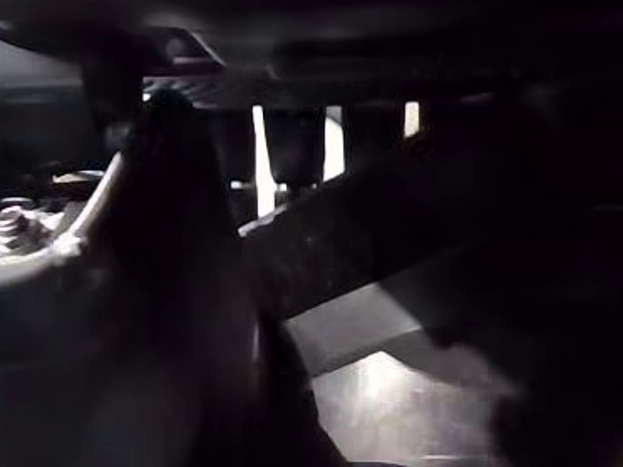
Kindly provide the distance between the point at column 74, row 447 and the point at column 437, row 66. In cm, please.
Best guess: 7.0 cm.
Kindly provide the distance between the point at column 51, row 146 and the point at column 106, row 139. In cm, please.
Best guess: 0.7 cm.
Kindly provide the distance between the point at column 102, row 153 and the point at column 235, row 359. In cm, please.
Best guess: 4.3 cm.
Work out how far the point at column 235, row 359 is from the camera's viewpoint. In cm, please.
It's about 8.7 cm away.
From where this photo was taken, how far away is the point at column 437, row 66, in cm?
About 6.9 cm from the camera.
